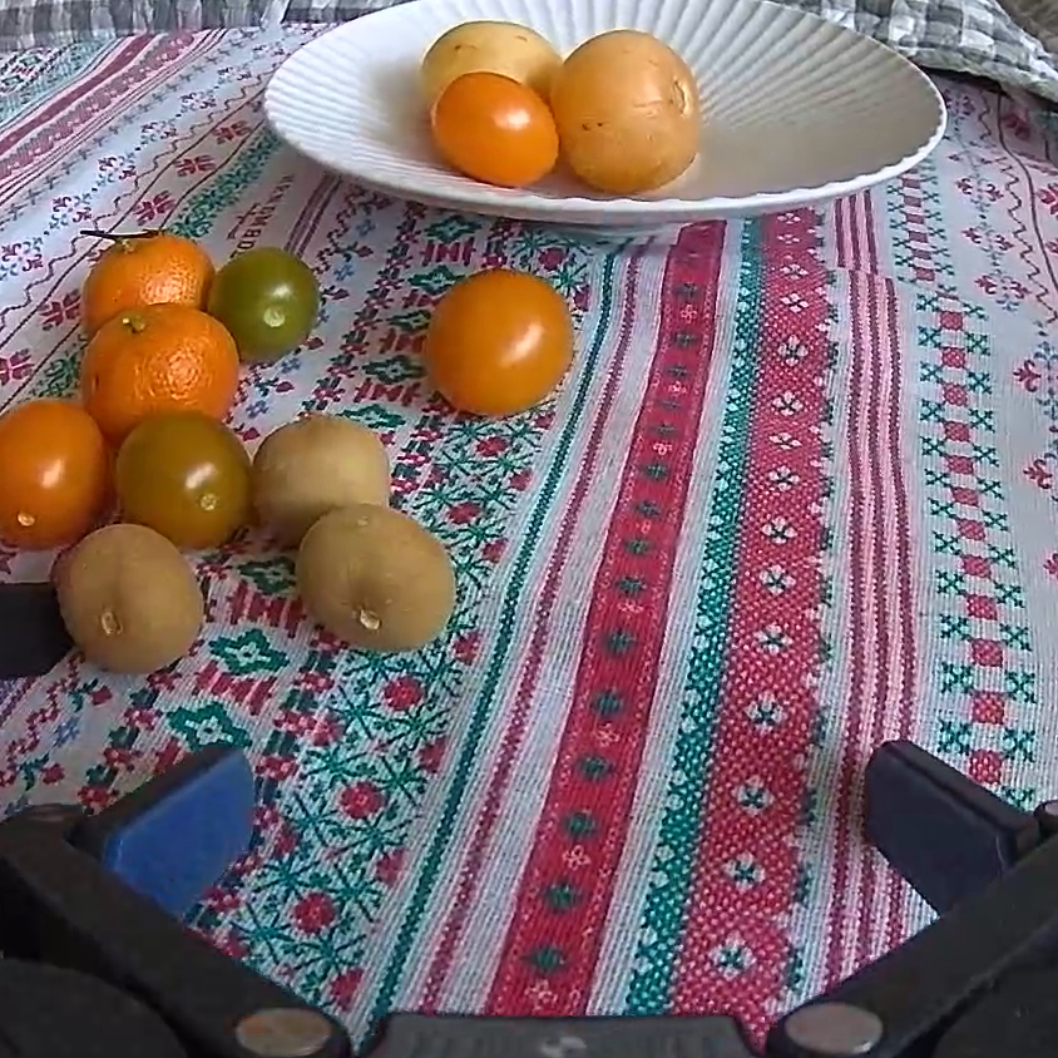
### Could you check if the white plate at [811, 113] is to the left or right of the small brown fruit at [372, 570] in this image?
Right.

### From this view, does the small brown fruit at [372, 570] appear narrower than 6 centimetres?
Yep.

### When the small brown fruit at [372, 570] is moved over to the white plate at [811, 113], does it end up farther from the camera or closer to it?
Farther.

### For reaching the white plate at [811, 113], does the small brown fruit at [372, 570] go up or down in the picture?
Up.

